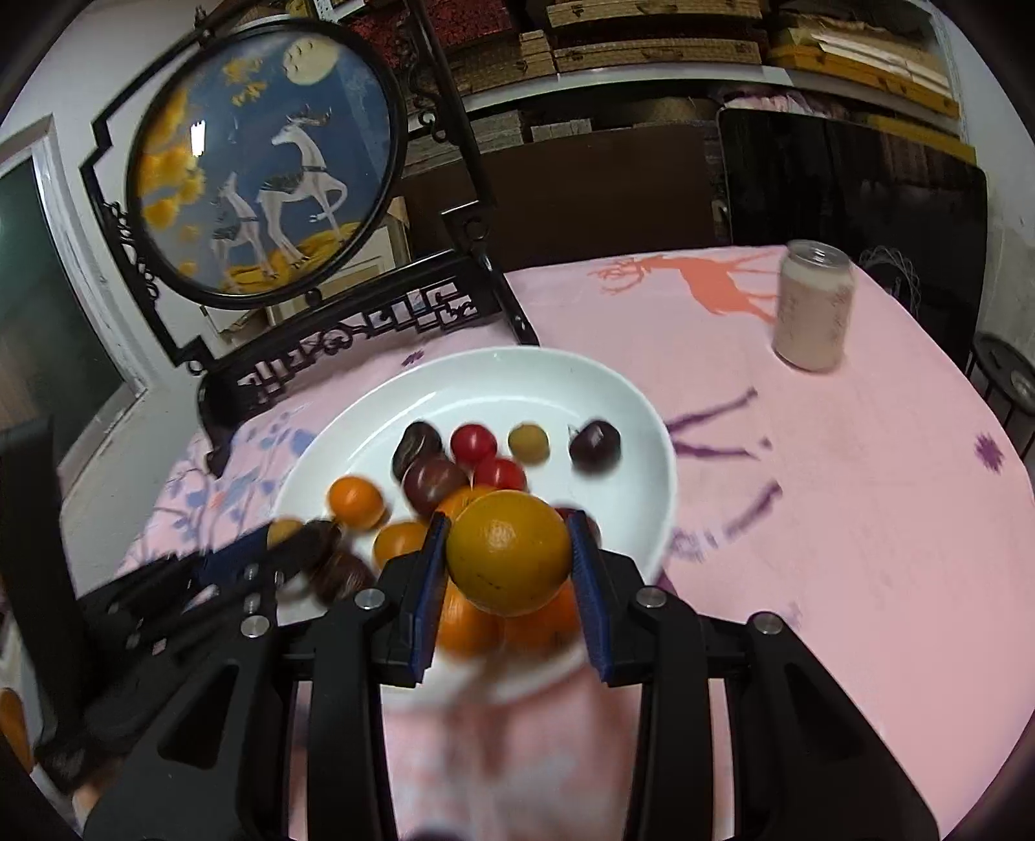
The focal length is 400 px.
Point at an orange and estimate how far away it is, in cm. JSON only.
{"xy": [510, 561], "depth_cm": 10.3}
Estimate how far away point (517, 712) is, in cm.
14.7
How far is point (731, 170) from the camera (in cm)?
67.9
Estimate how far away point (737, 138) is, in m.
0.62
